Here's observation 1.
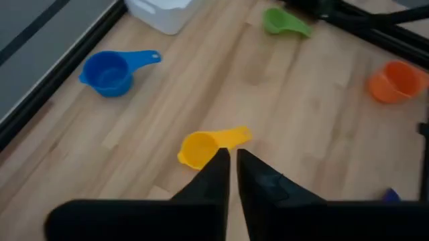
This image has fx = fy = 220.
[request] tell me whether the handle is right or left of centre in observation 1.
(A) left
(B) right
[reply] A
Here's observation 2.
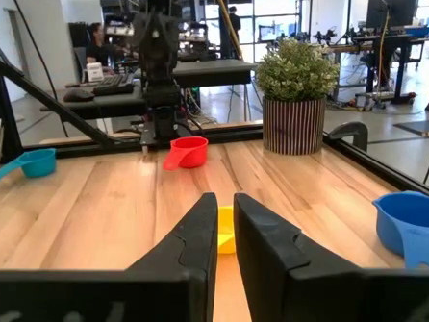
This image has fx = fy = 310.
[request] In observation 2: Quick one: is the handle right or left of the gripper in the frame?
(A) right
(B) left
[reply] A
